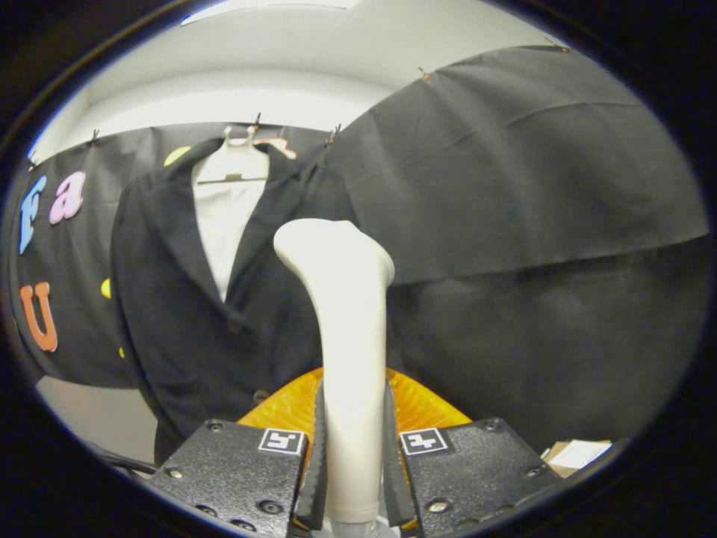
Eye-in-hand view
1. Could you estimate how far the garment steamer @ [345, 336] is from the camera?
11.5 centimeters
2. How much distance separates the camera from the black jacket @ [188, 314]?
22.6 centimeters
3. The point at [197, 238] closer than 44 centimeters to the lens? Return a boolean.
True
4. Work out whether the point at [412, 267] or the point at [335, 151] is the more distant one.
The point at [335, 151]
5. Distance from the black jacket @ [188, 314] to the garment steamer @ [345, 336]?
22.4 centimeters
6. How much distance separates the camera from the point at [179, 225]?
24.3 centimeters
